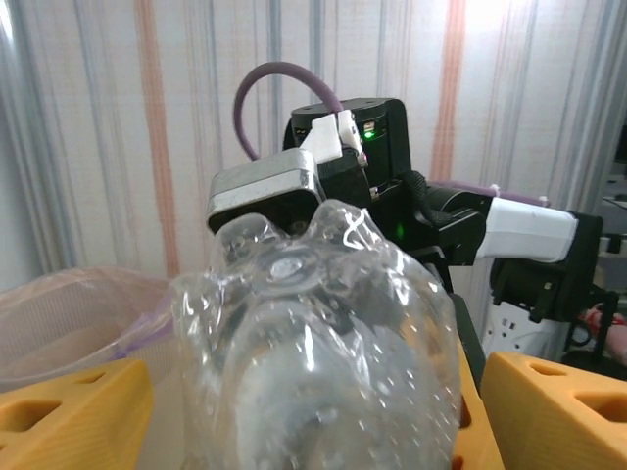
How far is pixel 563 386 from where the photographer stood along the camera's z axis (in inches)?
2.80

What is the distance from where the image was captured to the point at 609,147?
63.8 centimetres

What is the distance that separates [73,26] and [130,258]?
0.439 metres

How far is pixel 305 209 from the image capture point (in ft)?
0.445

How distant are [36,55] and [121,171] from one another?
0.811 ft

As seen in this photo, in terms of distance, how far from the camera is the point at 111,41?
66.9 cm

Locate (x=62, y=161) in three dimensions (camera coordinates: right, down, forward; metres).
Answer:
(-0.488, -0.141, 0.746)

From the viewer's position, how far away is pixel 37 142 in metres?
0.730

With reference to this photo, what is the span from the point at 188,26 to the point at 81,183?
372mm

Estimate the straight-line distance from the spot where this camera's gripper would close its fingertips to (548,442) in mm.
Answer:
50

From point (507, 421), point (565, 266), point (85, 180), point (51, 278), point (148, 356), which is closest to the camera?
point (507, 421)

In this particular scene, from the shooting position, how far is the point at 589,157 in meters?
0.655

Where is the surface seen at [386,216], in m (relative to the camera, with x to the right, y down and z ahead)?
(0.052, -0.011, 0.259)

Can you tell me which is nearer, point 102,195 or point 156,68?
point 156,68

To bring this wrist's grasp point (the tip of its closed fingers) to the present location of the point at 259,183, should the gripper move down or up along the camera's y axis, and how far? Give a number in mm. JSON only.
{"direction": "up", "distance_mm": 52}

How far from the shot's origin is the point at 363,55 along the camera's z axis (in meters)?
0.642

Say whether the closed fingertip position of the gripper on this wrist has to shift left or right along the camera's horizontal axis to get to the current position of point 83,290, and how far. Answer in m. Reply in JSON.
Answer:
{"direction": "left", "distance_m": 0.371}

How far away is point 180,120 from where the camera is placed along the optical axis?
0.703 metres

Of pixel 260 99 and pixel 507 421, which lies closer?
pixel 507 421

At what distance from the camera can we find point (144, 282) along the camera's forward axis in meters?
0.597

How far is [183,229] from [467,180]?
21.81 inches

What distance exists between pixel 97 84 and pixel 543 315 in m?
0.792

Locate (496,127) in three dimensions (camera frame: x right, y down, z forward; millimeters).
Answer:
(324, -182, 659)

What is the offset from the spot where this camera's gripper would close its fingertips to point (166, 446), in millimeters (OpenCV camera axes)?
(-211, 278, 460)

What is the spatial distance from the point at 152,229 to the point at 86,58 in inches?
13.10

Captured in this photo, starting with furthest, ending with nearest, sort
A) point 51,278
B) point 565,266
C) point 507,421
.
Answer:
point 51,278 → point 565,266 → point 507,421

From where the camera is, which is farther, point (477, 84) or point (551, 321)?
point (477, 84)
